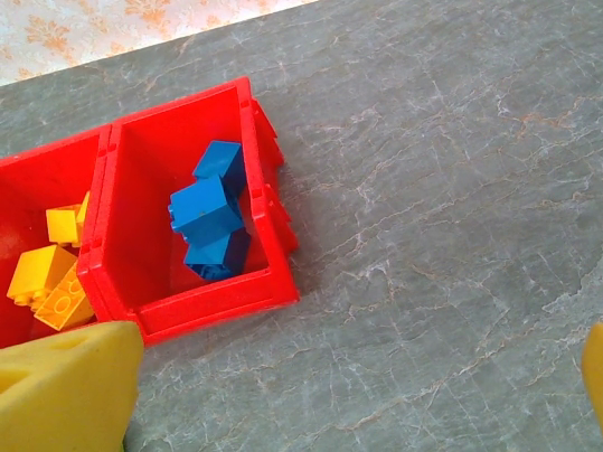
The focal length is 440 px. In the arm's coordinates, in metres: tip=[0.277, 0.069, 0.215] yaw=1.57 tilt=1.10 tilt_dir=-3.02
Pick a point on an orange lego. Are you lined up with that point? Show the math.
Orange lego: at (65, 309)
Spot straight below the gripper: (448, 440)
Error right in the image ~ -0.276 m
Error up in the image ~ 0.090 m
Image right, in the arm's axes = (cos(yaw), sin(yaw)) = (cos(1.57), sin(1.57)) = (0.001, 1.000)
Image up, in the arm's axes = (-sin(yaw), cos(yaw)) = (-1.000, 0.001)
Move = error right * image right + error up * image up = -0.276 * (0.001, 1.000) + 0.090 * (-1.000, 0.001) = (-0.090, -0.276) m
Goal = tip + move = (0.277, 0.069) + (-0.090, -0.276) = (0.187, -0.207) m
Distance to move = sqrt((-0.090)**2 + (-0.276)**2) = 0.290 m
Lined up (within 0.02 m)? 0.290 >= 0.02, so no
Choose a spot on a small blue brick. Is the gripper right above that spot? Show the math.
Small blue brick: at (205, 212)
Spot straight below the gripper: (448, 440)
Error right in the image ~ -0.144 m
Error up in the image ~ 0.134 m
Image right, in the arm's axes = (cos(yaw), sin(yaw)) = (cos(1.57), sin(1.57)) = (0.001, 1.000)
Image up, in the arm's axes = (-sin(yaw), cos(yaw)) = (-1.000, 0.001)
Move = error right * image right + error up * image up = -0.144 * (0.001, 1.000) + 0.134 * (-1.000, 0.001) = (-0.134, -0.144) m
Goal = tip + move = (0.277, 0.069) + (-0.134, -0.144) = (0.143, -0.075) m
Distance to move = sqrt((-0.134)**2 + (-0.144)**2) = 0.197 m
Lined up (within 0.02 m)? 0.197 >= 0.02, so no
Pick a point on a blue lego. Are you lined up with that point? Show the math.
Blue lego: at (217, 261)
Spot straight below the gripper: (448, 440)
Error right in the image ~ -0.148 m
Error up in the image ~ 0.113 m
Image right, in the arm's axes = (cos(yaw), sin(yaw)) = (cos(1.57), sin(1.57)) = (0.001, 1.000)
Image up, in the arm's axes = (-sin(yaw), cos(yaw)) = (-1.000, 0.001)
Move = error right * image right + error up * image up = -0.148 * (0.001, 1.000) + 0.113 * (-1.000, 0.001) = (-0.113, -0.148) m
Goal = tip + move = (0.277, 0.069) + (-0.113, -0.148) = (0.164, -0.079) m
Distance to move = sqrt((-0.113)**2 + (-0.148)**2) = 0.186 m
Lined up (within 0.02 m)? 0.186 >= 0.02, so no
